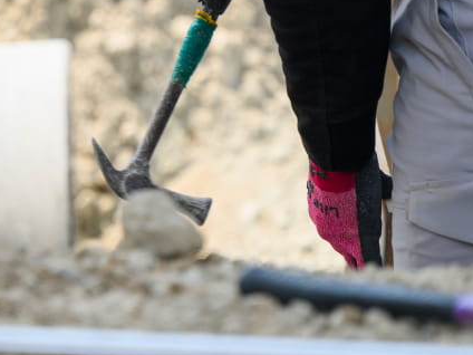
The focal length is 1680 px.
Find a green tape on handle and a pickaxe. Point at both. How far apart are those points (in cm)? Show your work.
Green tape on handle: at (192, 50), depth ≈ 176.6 cm
Pickaxe: at (167, 103), depth ≈ 182.9 cm
Gap across the image ≈ 6.0 cm
Depth gap = 182.9 − 176.6 = 6.3 cm
Total distance = √(gap across the image² + depth gap²) = √(6.0² + 6.3²) = 8.7 cm
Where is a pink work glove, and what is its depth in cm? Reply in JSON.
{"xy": [349, 210], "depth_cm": 161.2}
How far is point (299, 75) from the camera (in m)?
1.52
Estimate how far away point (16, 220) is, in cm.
233.8
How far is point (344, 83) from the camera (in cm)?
151.1
